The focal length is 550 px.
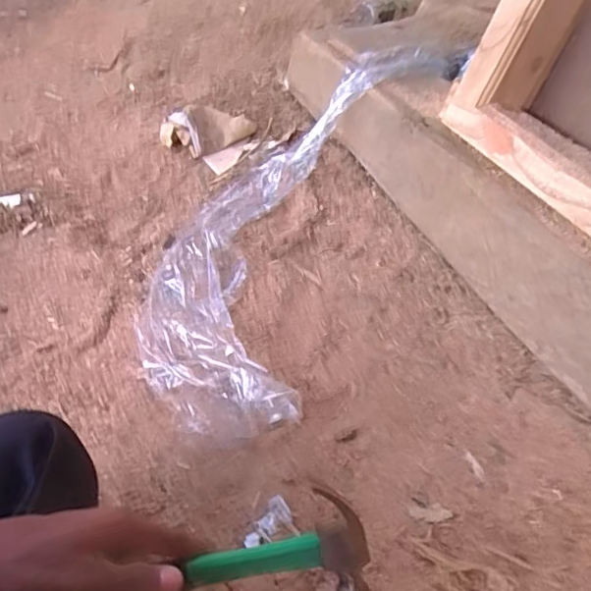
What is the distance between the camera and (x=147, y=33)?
1.33m

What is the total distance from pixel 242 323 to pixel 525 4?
0.54 m

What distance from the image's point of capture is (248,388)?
0.69 m

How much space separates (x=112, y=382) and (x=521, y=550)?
1.716ft

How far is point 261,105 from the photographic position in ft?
3.63

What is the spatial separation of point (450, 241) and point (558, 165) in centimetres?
18.1

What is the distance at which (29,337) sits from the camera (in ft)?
2.56

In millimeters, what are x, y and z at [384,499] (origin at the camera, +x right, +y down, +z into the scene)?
(100, 229, 621)

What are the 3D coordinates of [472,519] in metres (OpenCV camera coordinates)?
(0.193, 0.244, 0.599)

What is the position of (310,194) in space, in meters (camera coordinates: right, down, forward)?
(0.026, -0.172, 0.942)

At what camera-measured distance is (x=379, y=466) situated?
644mm

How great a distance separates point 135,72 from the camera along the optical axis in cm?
123.7

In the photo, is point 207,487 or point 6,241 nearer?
point 207,487

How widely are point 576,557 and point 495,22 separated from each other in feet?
2.03

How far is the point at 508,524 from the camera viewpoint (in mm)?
593

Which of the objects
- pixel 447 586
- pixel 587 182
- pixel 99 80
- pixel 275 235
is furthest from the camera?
pixel 99 80

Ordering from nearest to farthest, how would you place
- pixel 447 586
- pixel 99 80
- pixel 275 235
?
pixel 447 586 → pixel 275 235 → pixel 99 80

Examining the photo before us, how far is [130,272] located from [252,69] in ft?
2.02

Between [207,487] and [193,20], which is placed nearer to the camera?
[207,487]

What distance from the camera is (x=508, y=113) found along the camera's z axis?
2.341 ft

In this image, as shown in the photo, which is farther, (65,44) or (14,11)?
(14,11)

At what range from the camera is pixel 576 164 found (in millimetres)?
637

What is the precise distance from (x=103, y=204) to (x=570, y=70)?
743mm
